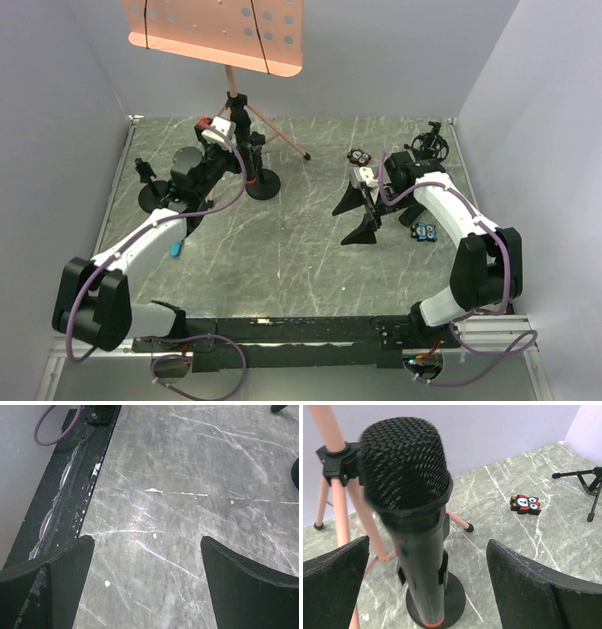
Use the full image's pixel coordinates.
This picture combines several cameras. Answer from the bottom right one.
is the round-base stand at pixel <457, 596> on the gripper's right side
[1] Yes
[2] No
[1] Yes
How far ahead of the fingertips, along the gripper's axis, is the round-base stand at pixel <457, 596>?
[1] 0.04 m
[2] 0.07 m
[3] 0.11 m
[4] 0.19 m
[1] 0.04 m
